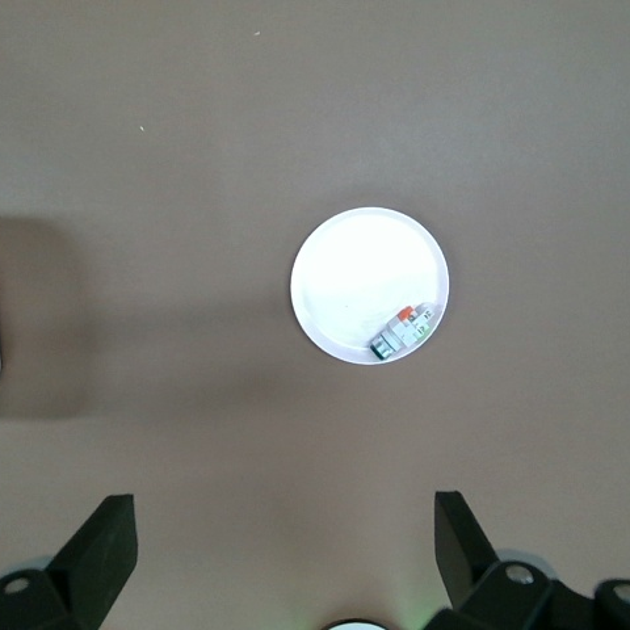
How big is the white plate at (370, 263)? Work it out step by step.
True size ≈ 18.4 cm
Opposite edges: (370, 208), (370, 364)
Size in the image = 364 - 208 = 156 px
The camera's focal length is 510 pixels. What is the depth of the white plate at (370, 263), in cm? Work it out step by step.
Depth = focal length * true size / size in the image = 510 * 18.4 / 156 = 60.2 cm
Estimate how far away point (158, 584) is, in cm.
69.1
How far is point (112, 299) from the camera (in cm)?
61.6
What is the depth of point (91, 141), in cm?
58.2
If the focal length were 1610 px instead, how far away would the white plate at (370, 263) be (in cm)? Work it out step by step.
Depth = focal length * true size / size in the image = 1610 * 18.4 / 156 = 189.9 cm
